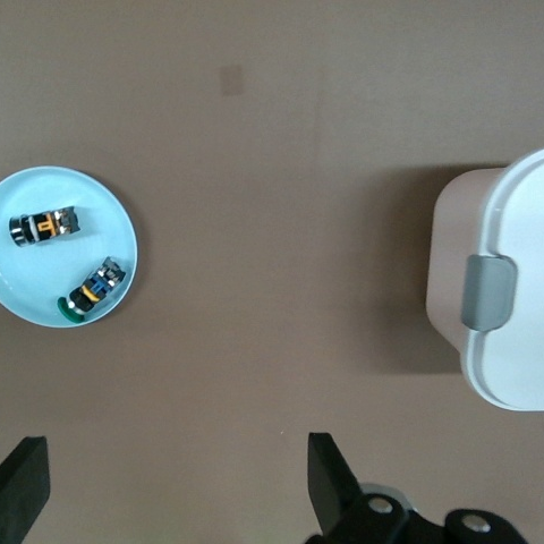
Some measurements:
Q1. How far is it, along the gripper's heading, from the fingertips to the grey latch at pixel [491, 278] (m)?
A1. 0.203 m ahead.

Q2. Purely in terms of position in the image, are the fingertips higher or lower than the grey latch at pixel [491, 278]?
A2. The fingertips are lower in the image.

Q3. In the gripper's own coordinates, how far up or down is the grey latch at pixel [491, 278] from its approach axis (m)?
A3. The up/down move of the end effector in its own frame that lines it up with the grey latch at pixel [491, 278] is 0.044 m up.

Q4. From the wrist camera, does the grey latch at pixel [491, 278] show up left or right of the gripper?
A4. Pretty sure it's right.

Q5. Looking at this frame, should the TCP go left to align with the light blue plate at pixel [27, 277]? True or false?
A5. True

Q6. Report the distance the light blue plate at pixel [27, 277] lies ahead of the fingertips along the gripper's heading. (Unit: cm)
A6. Approx. 35.4 cm.

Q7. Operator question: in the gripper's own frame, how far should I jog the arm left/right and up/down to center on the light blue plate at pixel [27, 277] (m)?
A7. Go 0.203 m to the left and 0.031 m up.

